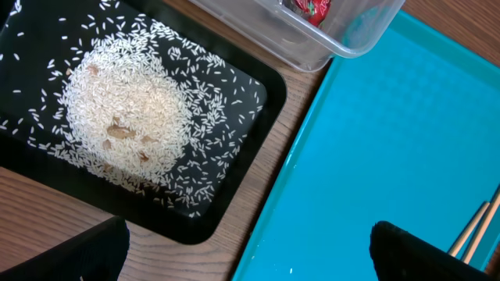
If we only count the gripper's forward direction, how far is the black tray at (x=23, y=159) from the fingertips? 5.2 in.
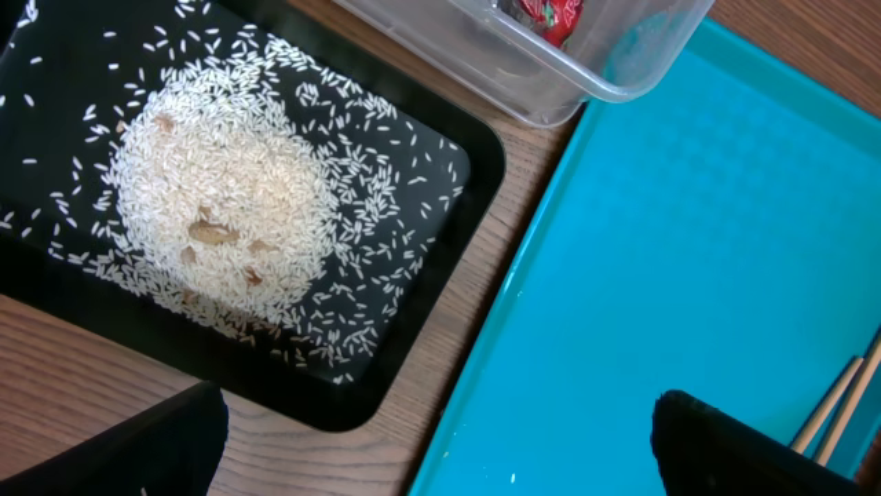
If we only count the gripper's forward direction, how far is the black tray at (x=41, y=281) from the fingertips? 5.2 in.
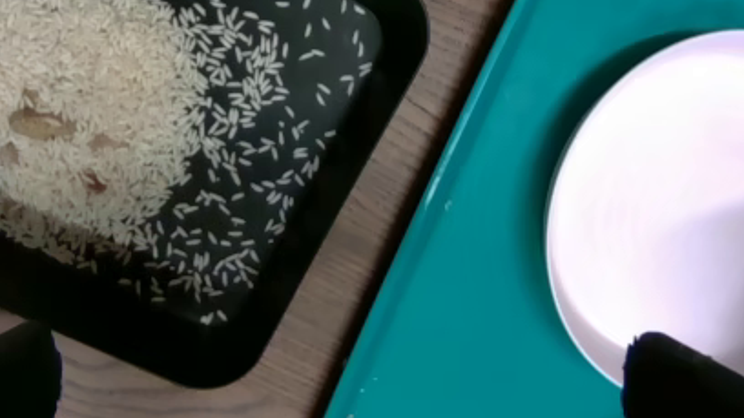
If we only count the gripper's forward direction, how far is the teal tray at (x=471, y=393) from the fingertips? 5.6 in.
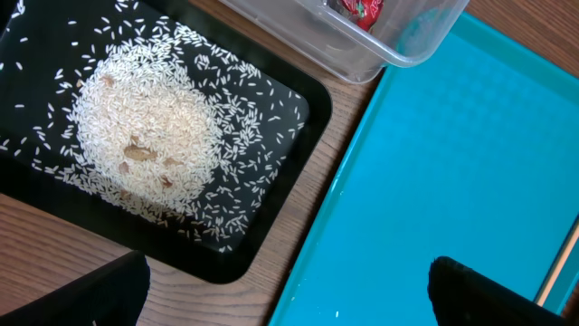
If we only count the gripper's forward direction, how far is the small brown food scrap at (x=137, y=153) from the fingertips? 6.3 in.
